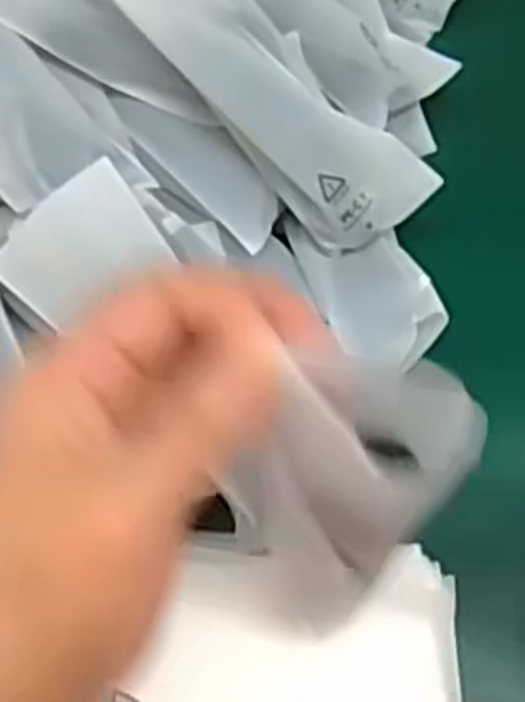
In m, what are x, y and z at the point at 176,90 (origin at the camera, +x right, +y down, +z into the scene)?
(-0.034, -0.104, 0.417)

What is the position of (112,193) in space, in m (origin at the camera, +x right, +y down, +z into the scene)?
(-0.053, -0.056, 0.371)

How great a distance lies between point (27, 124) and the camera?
38.1cm

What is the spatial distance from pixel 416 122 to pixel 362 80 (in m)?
0.032

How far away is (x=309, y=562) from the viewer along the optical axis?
1.057ft

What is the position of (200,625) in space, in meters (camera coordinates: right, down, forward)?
(-0.023, 0.104, 0.382)

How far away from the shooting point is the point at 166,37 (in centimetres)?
39.7

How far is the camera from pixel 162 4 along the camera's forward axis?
39.5 cm

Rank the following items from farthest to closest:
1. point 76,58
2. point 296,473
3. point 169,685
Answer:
point 76,58, point 169,685, point 296,473

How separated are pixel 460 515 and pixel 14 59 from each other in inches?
12.08

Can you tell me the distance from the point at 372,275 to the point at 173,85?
0.361 feet

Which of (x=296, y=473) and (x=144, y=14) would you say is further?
(x=144, y=14)

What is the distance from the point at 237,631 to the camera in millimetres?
381

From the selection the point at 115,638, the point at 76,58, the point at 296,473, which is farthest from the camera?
the point at 76,58

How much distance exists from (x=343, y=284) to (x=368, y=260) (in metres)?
0.018

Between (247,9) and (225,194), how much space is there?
0.073m

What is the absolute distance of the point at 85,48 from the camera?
411mm

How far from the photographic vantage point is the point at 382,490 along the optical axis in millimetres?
289

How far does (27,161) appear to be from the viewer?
387 mm

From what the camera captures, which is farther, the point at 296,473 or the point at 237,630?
the point at 237,630

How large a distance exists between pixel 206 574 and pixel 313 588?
63mm

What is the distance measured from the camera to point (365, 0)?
484 mm

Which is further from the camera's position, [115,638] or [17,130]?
[17,130]
